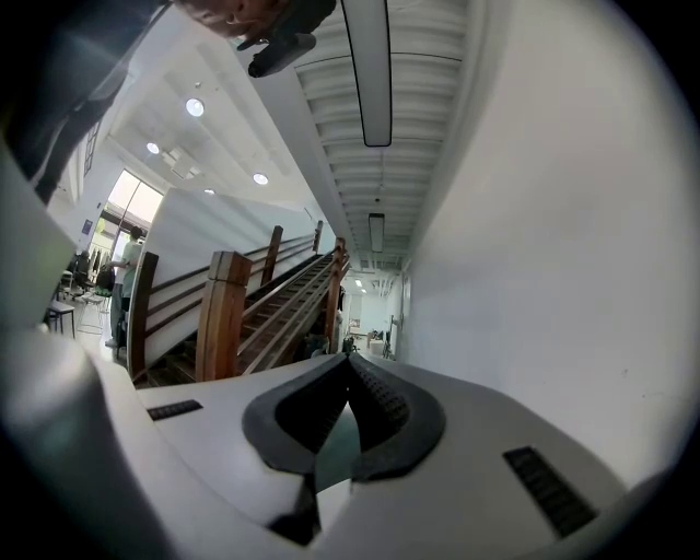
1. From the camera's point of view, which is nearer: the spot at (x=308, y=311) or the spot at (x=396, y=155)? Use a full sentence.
Depth-wise, of the spot at (x=308, y=311) and the spot at (x=396, y=155), the nearer is the spot at (x=396, y=155).
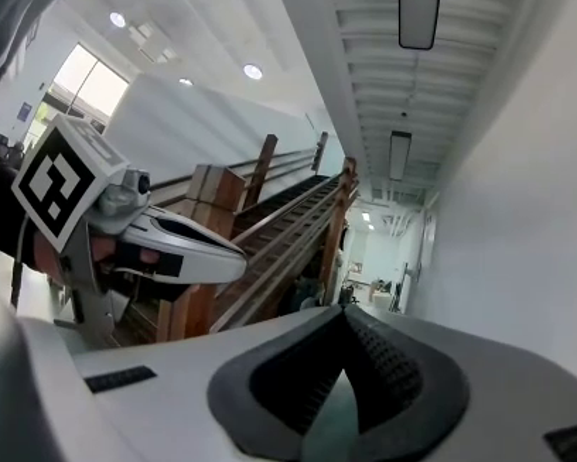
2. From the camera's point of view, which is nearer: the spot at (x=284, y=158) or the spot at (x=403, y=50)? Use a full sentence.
Depth-wise, of the spot at (x=284, y=158) and the spot at (x=403, y=50), the nearer is the spot at (x=403, y=50).
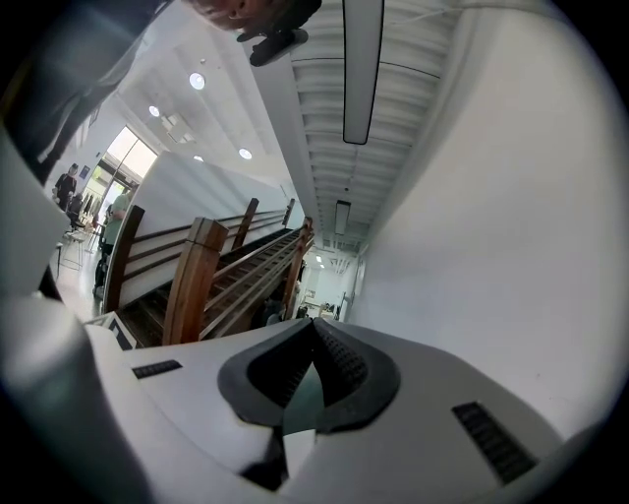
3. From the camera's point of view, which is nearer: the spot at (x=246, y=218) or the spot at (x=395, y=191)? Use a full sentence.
Depth-wise, of the spot at (x=246, y=218) and the spot at (x=395, y=191), the nearer is the spot at (x=395, y=191).
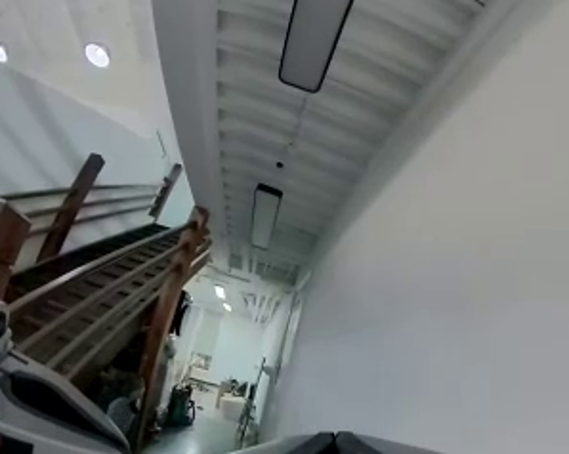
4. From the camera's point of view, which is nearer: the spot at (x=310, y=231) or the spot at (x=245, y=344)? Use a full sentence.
Depth-wise, of the spot at (x=310, y=231) and the spot at (x=245, y=344), the nearer is the spot at (x=310, y=231).
